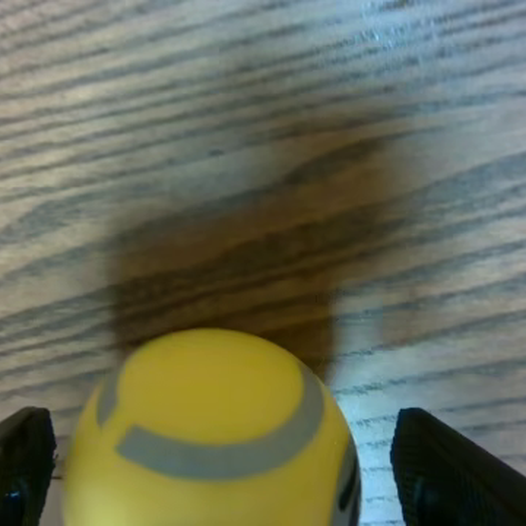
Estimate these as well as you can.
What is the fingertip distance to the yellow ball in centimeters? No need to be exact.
approx. 2 cm
